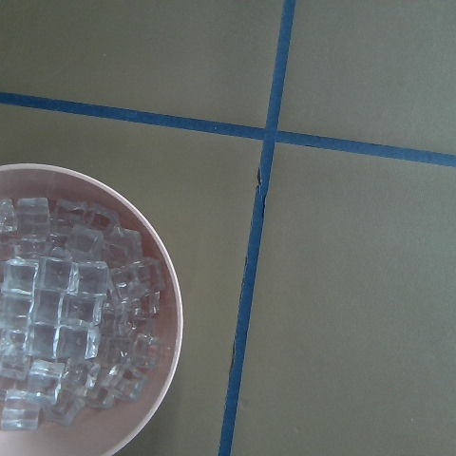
Prompt: Set the gripper width for the ice near (21, 412): how wide is it?
Response: About 2.6cm.

